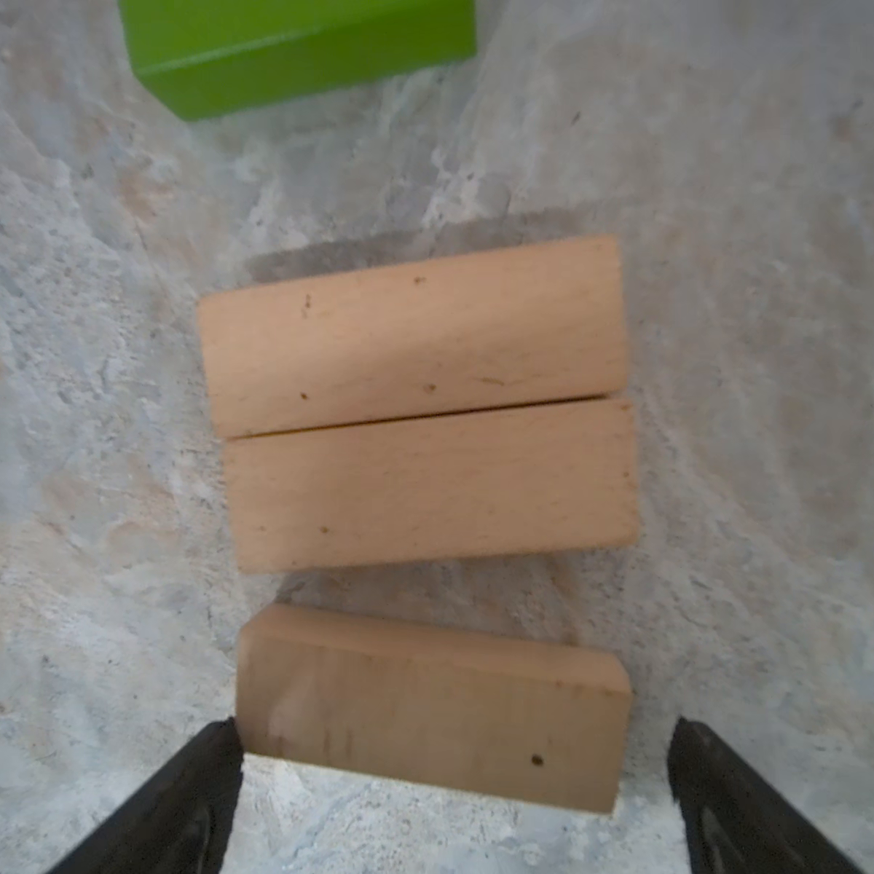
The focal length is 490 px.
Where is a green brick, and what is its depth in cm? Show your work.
Pixel: (299, 53)
Edges: (130, 60), (457, 60)
Size in pixels = 457 − 130 = 327 px
Real size ≈ 5.7 cm
Depth = focal length × real size / size in pixels = 490 × 5.7 / 327 = 8.5 cm
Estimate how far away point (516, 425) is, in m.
0.086
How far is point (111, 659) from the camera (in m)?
0.114
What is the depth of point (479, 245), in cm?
9.7
